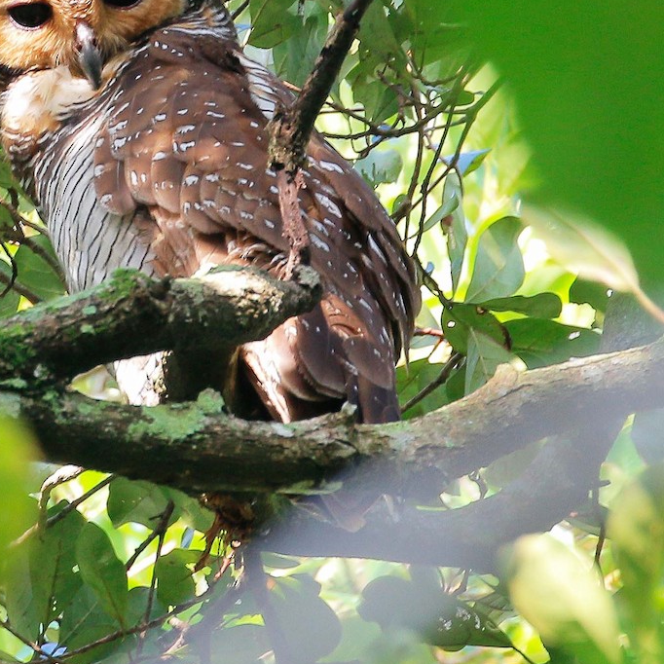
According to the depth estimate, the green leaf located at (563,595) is 36 inches from the camera.
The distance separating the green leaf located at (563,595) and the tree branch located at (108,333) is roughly 13 inches.
